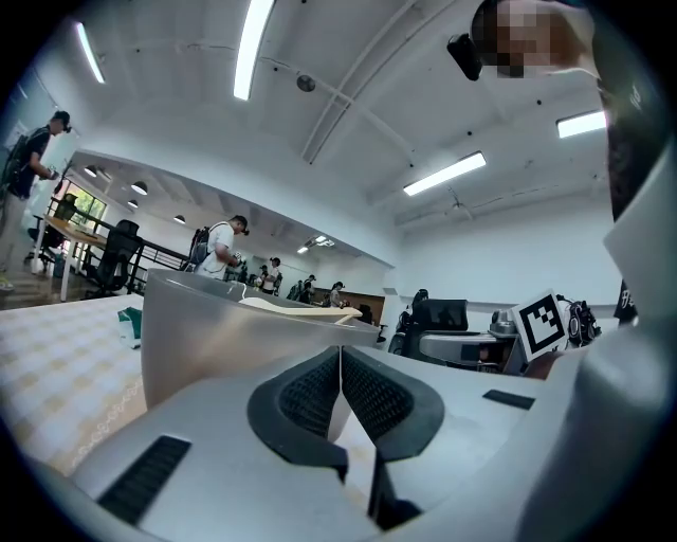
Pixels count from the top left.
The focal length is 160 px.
Prompt: Next, the distance between pixel (278, 237) and the container at (213, 344). [cm] Digits only.
Response: 632

Prompt: I need to know which of the container at (213, 344) and pixel (395, 266) is farther from the camera.
Response: pixel (395, 266)

Prompt: Is pixel (308, 211) or is pixel (404, 240) the farther one from the camera?
Response: pixel (404, 240)

Prompt: Can you tell me whether pixel (206, 332) or pixel (418, 234) is closer to the camera?
Response: pixel (206, 332)

Prompt: pixel (278, 237) further than 300 cm from cam
Response: yep

Prompt: Tell me the distance between pixel (404, 240) and pixel (308, 211). [cm] Digits only.
Response: 273

Prompt: Does pixel (377, 242) fall at a range of less than 660 cm from the camera?
Response: yep

Prompt: What's the distance between pixel (395, 266) and pixel (377, 242) in cm? Digits only.
Response: 82

